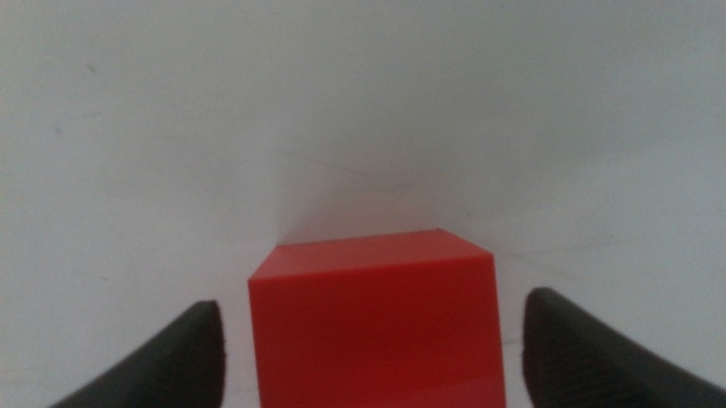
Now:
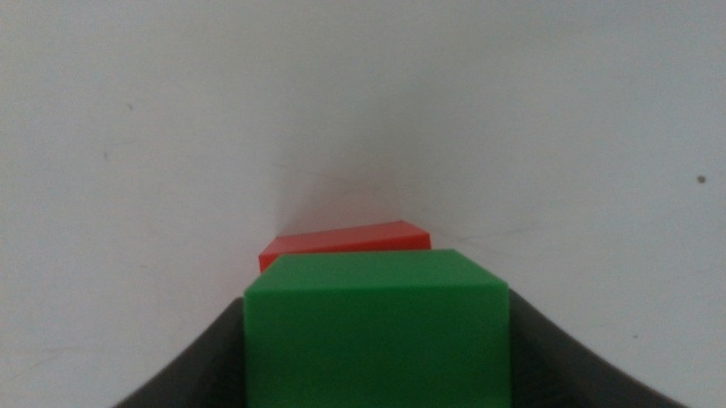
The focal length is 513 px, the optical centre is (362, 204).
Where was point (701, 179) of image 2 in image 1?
out of view
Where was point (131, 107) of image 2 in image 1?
[92, 69]
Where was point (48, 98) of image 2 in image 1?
out of view
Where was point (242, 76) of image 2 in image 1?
[238, 34]
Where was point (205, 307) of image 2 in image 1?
hidden
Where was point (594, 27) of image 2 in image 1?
out of view
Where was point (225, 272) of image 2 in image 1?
[209, 289]
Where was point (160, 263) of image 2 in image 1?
[125, 274]
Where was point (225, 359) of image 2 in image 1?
on the gripper
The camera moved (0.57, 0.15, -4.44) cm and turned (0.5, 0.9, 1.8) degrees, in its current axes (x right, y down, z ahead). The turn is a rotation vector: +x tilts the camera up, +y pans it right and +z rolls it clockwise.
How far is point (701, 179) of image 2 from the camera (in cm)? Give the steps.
In image 1: out of view, so can't triangulate
Depth ≈ 20.7 cm
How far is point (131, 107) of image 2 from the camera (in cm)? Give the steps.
In image 1: (92, 69)
Lens distortion: small
Without the rotation = (92, 69) rotated by (-0.5, -0.9, -1.8) degrees = (78, 81)
Shift in x = 78 − 131 = -53 px
Pixels from centre = 78 − 362 = -284 px
Depth = (focal length × move right − pixels from centre × move ahead) ÷ shift = (513 × 0.57 − (-284) × (-4.44)) ÷ (-53) = (292.41 − 1260.96) ÷ (-53) = -968.55 ÷ (-53) = 18.3 cm
